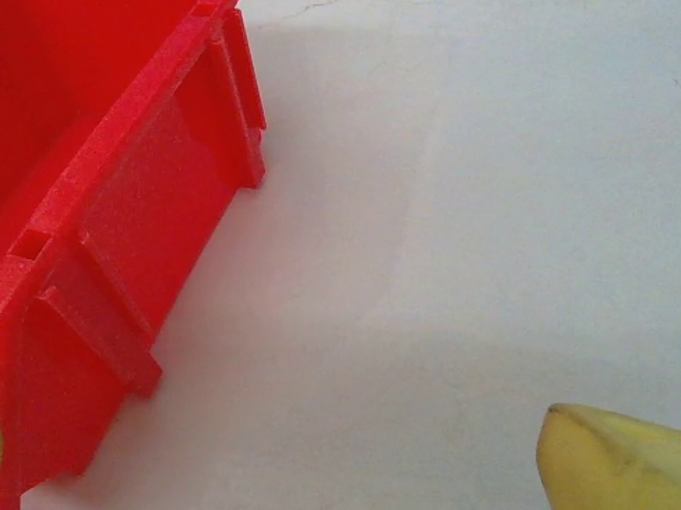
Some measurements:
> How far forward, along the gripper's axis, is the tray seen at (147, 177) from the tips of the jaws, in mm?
For the fingertips to be even with the tray seen at (147, 177), the arm must advance 77 millimeters.
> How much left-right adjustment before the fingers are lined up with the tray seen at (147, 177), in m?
The TCP must translate sideways to align with the tray seen at (147, 177), by 0.035 meters left.
